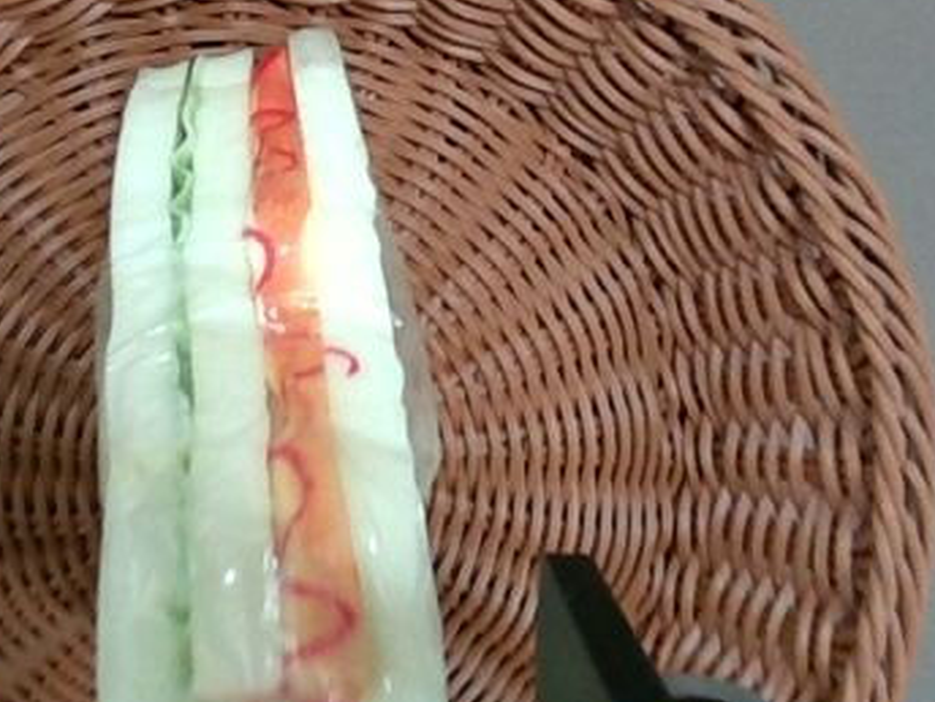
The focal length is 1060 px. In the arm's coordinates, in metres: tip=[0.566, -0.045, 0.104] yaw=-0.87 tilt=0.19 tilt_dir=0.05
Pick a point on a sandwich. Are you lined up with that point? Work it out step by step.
Sandwich: pixel (267, 436)
Where the gripper would land: (236, 572)
Offset right in the image ≈ 0.005 m
Offset up in the image ≈ 0.020 m
Image right, in the arm's axes = (cos(yaw), sin(yaw)) = (cos(-0.87), sin(-0.87)) = (0.645, -0.764)
Image up, in the arm's axes = (-sin(yaw), cos(yaw)) = (0.764, 0.645)
Move = offset right × image right + offset up × image up = 0.005 × (0.645, -0.764) + 0.020 × (0.764, 0.645) = (0.019, 0.009) m
Goal = tip + move = (0.566, -0.045) + (0.019, 0.009) = (0.585, -0.036) m
Distance to move = √(0.019² + 0.009²) = 0.021 m
Lined up (within 0.02 m)? 0.021 ≥ 0.02, so no
